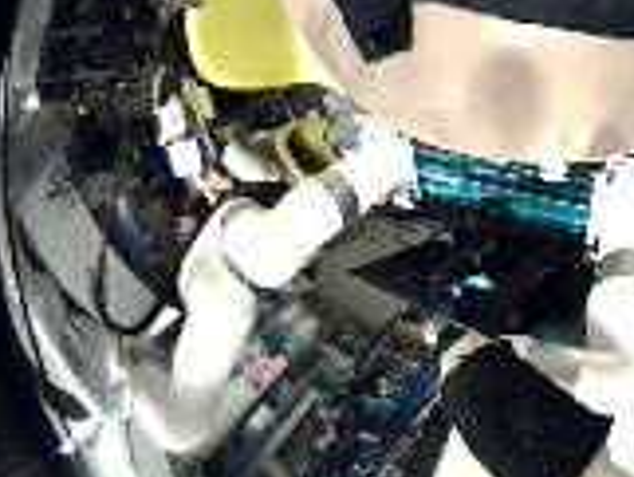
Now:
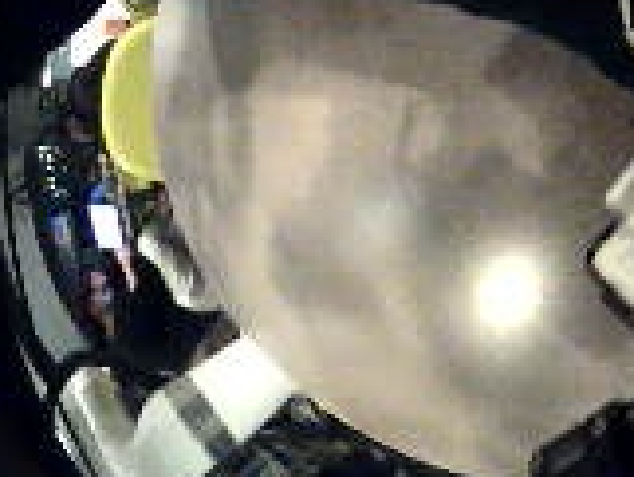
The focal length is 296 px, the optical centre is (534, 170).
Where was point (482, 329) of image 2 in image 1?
[526, 50]
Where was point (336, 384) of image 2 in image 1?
[453, 114]
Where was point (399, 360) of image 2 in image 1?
[491, 79]
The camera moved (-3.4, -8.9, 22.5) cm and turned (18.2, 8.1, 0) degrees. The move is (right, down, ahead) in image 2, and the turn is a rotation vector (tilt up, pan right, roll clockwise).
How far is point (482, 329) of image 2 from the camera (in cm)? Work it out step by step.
In image 1: (526, 50)
Lens distortion: too large to triangulate
Estimated depth ≈ 10.6 cm
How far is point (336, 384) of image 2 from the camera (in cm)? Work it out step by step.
In image 1: (453, 114)
Lens distortion: too large to triangulate
Estimated depth ≈ 13.8 cm
